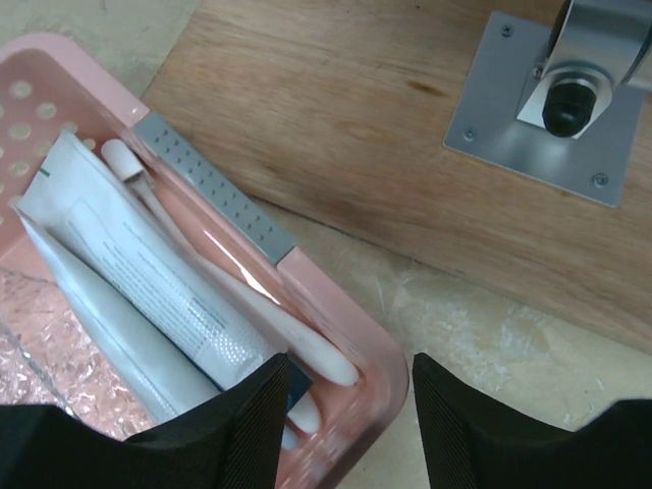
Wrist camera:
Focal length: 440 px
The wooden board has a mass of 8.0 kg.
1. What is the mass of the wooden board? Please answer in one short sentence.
The wooden board has a mass of 8.0 kg.
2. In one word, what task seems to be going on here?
Picking
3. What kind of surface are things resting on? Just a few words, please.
A pale, scuffed, stone-like surface
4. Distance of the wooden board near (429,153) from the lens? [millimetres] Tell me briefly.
Maybe 244 millimeters.
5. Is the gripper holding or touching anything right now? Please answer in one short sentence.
The gripper's fingers are open and don't appear to be holding anything.
